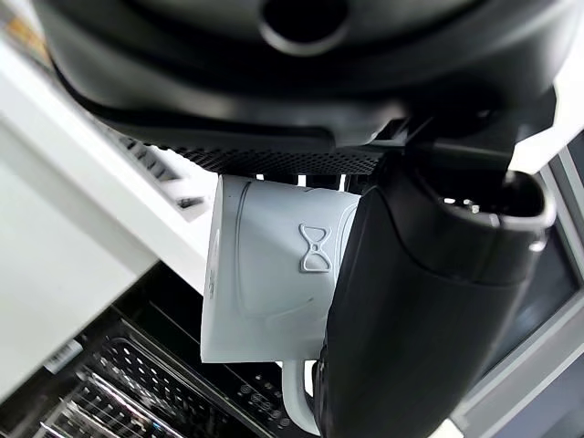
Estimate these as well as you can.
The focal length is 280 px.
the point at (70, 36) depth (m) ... 0.04
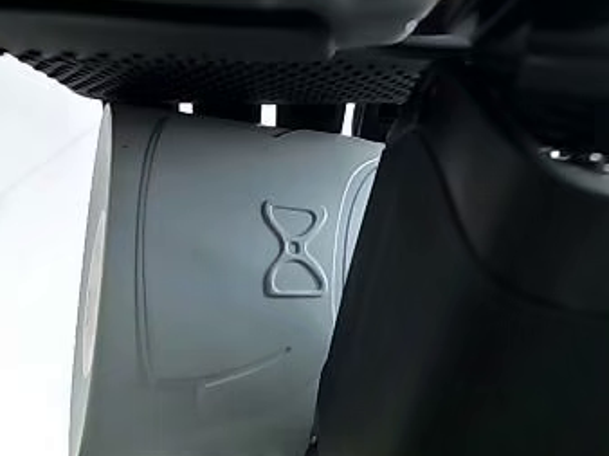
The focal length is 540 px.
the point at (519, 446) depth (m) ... 0.07
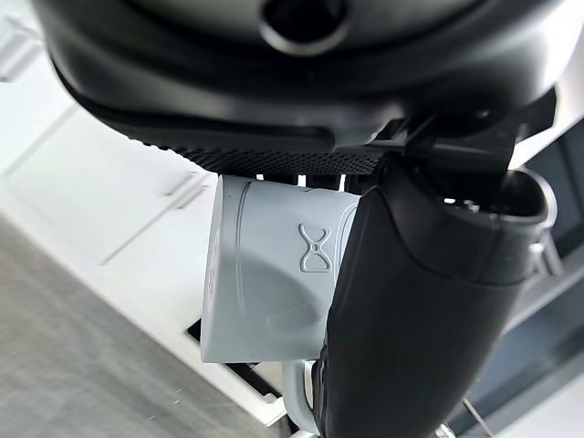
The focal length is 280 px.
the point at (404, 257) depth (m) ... 0.06
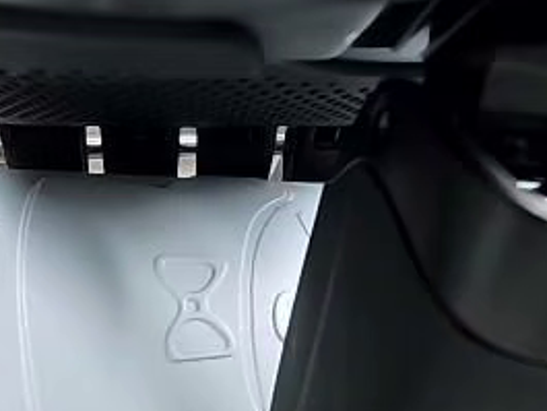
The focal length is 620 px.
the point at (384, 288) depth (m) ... 0.07
